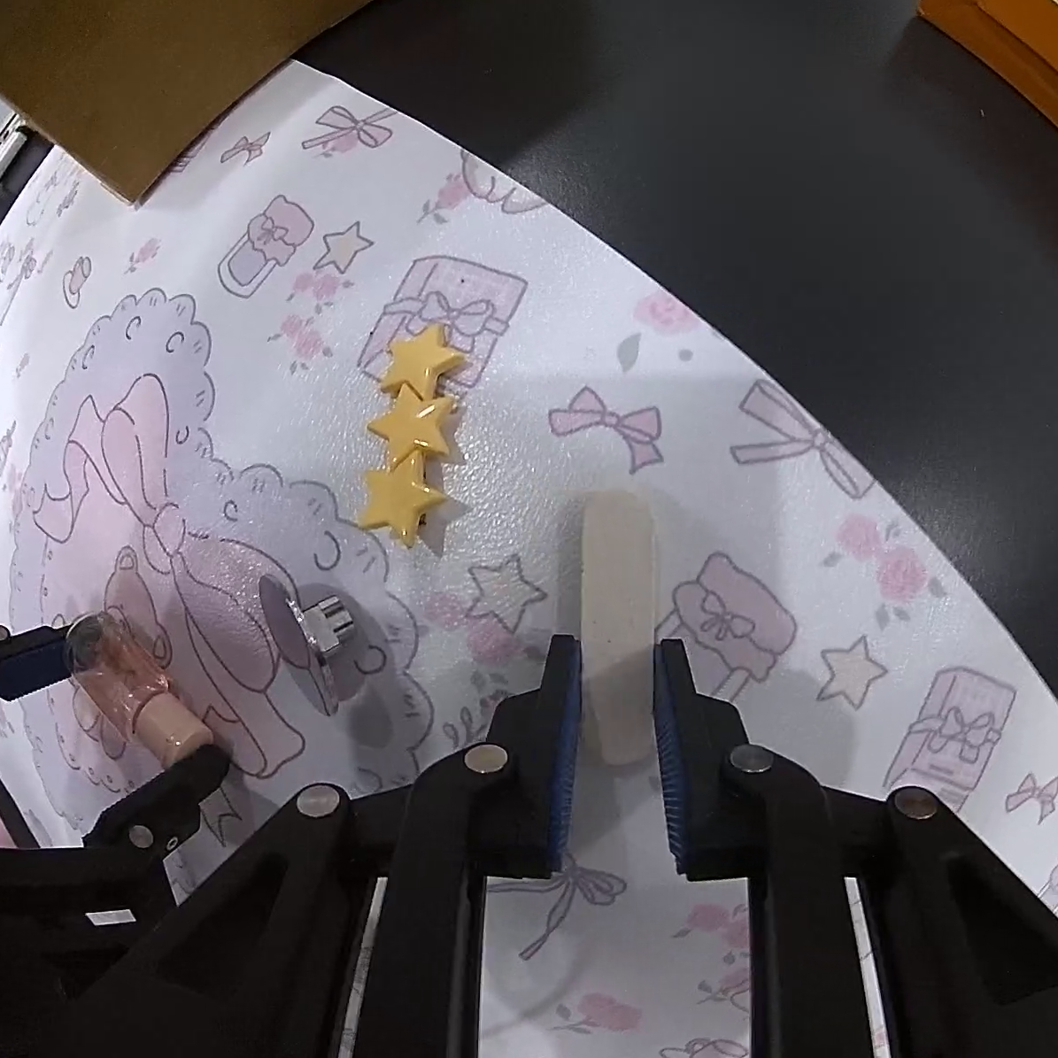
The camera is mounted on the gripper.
Operator: Say how far the dark worktop at pixel (830,221) is from the flat nail file at pixel (621,611).
Robot: 13.1cm
Operator: need width of the flat nail file
Robot: 1.8cm
Operator: Roughly how long would you say the flat nail file is?
Robot: 6.9cm
